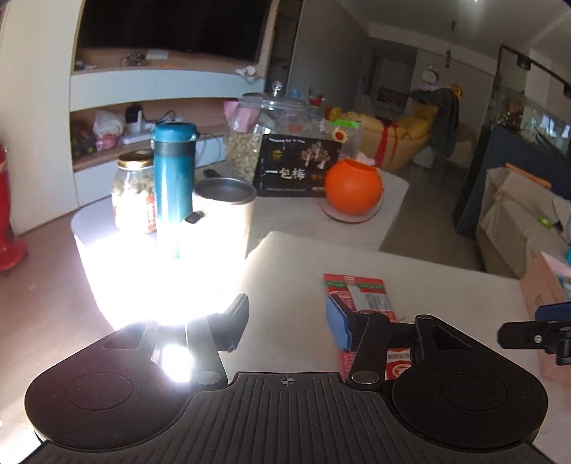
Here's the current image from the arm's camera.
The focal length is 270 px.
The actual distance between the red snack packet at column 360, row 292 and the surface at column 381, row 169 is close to 1.78 m.
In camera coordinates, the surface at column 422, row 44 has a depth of 3.68 m.
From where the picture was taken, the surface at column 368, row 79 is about 4.92 m away.
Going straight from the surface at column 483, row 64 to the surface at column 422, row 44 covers 1.27 m.
